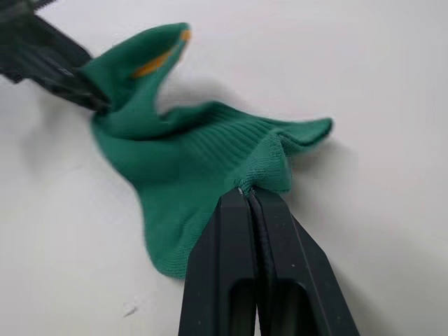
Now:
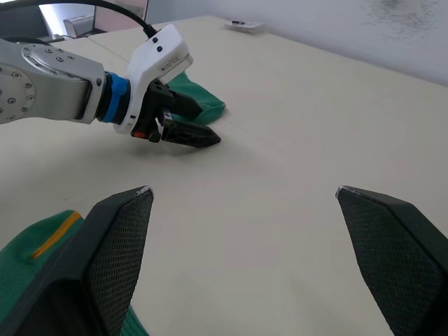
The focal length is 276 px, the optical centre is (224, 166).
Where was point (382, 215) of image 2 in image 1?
on the gripper
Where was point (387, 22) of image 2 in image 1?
out of view
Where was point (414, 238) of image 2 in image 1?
on the gripper
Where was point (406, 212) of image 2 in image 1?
on the gripper
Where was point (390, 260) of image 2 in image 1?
on the gripper
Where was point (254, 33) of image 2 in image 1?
out of view
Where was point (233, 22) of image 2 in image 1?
out of view
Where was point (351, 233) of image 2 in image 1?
on the gripper
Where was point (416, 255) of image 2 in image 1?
on the gripper
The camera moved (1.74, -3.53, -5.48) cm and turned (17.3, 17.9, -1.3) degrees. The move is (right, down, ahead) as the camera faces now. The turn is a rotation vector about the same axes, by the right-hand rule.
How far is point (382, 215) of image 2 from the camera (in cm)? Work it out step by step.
Same point in image 1: it moves with the camera, so can't triangulate
Estimated depth ≈ 7.5 cm
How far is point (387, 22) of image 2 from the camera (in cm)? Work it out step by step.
Same point in image 1: out of view, so can't triangulate
Estimated depth ≈ 61.0 cm
